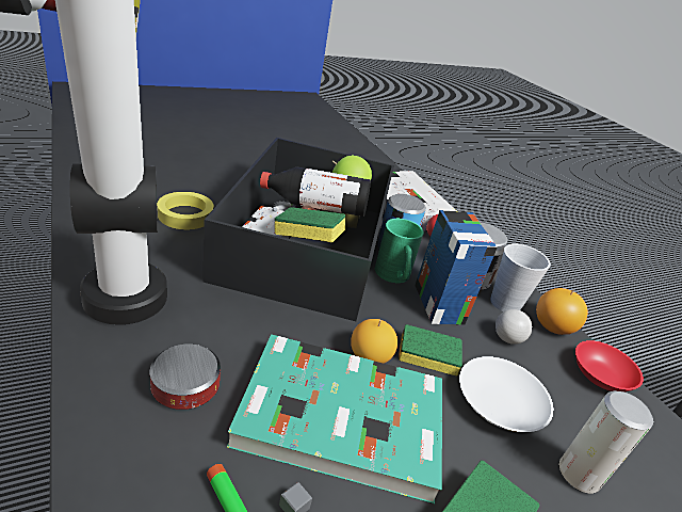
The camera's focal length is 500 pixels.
When the box at <454, 267> and the can at <605, 441> are compared by distance to the camera, the closer is the can.
When the cup at <518, 276> and the book at <343, 418> are compared by distance to the camera, the closer is the book.
When the spot at <370, 413> and the spot at <37, 285> are compared by distance to the camera, the closer is the spot at <370, 413>.
When the spot at <330, 299> and the spot at <137, 210> are compared by distance to the camera, the closer is the spot at <137, 210>.
When the spot at <211, 224> and the spot at <352, 408> are compared by distance to the camera, the closer is the spot at <352, 408>.
